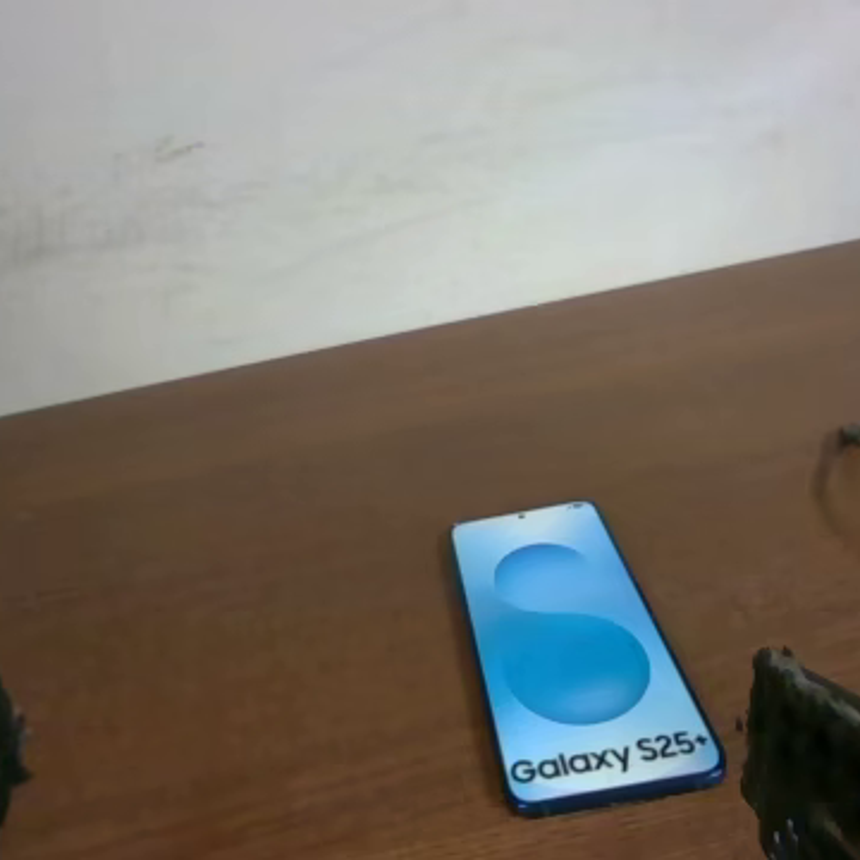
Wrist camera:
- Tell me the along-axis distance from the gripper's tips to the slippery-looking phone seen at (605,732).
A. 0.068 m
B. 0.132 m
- B
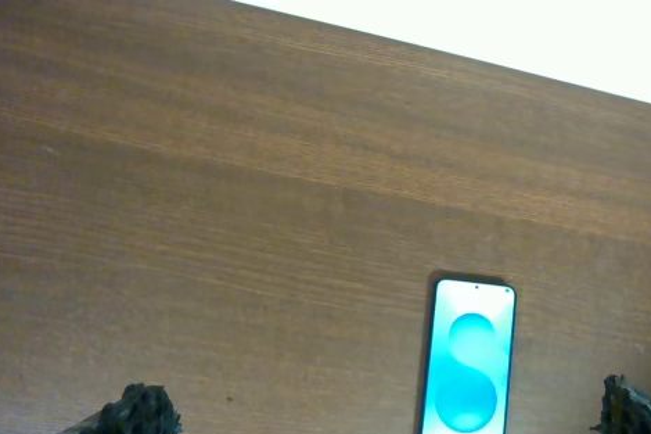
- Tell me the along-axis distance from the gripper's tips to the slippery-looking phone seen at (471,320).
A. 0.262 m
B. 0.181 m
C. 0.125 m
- A
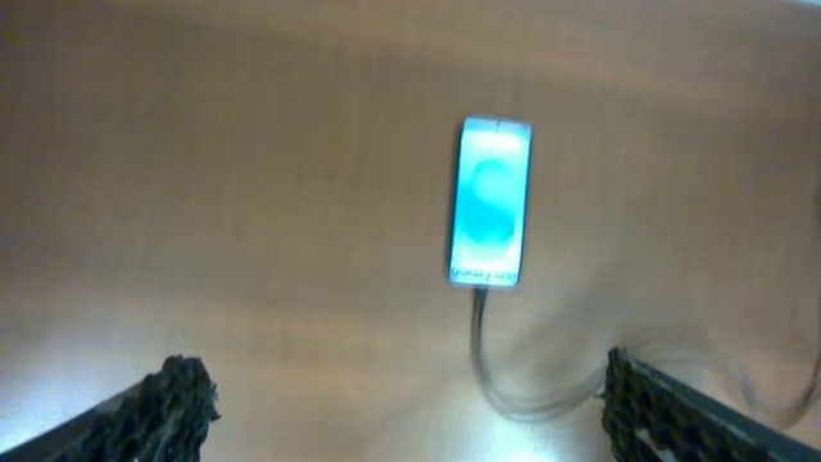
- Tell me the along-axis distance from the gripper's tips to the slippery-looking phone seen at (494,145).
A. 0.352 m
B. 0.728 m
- A
